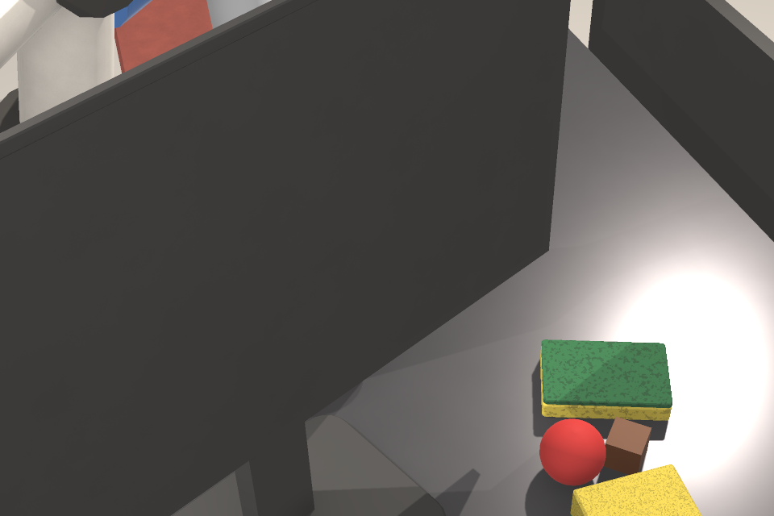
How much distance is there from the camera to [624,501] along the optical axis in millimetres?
1029

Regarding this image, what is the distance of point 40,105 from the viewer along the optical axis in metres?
1.064

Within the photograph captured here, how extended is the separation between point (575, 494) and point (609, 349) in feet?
0.586

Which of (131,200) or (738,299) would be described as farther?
(738,299)

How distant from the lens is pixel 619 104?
1.474 metres

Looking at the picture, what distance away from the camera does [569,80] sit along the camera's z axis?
4.956ft

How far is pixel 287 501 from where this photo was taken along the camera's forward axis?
3.376ft

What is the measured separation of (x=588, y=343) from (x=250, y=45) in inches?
22.22

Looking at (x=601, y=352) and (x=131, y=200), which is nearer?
(x=131, y=200)

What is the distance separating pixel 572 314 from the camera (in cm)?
123.5

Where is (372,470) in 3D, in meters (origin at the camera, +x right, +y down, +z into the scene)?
(-0.012, 0.185, 1.094)

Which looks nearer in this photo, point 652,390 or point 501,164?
point 501,164

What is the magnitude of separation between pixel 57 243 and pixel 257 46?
15.9cm

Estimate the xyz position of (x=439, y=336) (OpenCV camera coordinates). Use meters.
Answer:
(0.051, 0.076, 1.218)

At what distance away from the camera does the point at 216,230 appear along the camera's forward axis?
0.780 m

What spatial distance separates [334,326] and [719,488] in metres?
0.390

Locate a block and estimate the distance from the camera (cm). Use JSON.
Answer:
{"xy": [626, 446], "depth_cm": 107.8}

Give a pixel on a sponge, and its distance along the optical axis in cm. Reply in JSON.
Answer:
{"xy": [605, 380], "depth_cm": 114.1}

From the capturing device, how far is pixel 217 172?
0.754 m
